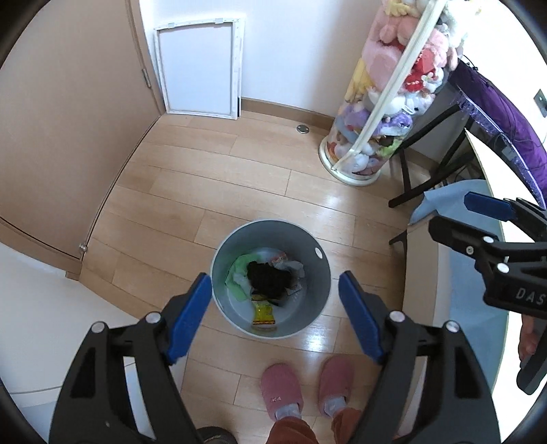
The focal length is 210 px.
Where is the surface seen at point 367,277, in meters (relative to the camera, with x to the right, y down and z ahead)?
(0.314, 0.189, 0.646)

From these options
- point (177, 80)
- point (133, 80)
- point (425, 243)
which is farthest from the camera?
point (177, 80)

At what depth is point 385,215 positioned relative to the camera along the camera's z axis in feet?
2.446

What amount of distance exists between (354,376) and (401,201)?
0.662m

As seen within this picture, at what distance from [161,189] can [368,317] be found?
0.790 metres

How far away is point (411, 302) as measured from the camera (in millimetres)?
462

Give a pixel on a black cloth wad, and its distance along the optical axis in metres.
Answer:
(268, 278), 0.572 metres

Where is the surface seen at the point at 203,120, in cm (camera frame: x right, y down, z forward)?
(-32.8, -47.0, 85.0)

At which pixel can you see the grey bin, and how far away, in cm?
(321, 273), 41.3 cm

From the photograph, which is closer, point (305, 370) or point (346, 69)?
point (305, 370)

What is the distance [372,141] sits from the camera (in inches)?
23.68

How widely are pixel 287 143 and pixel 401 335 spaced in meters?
0.852

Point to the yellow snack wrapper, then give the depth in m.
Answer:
[262, 313], 0.555 m

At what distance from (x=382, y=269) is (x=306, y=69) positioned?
802mm

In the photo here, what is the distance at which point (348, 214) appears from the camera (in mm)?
729

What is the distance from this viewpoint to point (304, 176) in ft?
2.535

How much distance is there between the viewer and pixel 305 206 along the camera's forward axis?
725 mm

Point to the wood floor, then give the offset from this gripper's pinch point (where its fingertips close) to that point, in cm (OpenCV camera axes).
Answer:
[239, 171], offset (-12.8, -22.1, 62.5)

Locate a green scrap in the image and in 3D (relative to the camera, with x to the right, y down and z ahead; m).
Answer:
[239, 270], at (-0.099, 0.140, 0.584)

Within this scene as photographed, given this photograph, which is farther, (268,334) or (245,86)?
(245,86)

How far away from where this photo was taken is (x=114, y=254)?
58.2 centimetres

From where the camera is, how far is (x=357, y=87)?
50.8cm
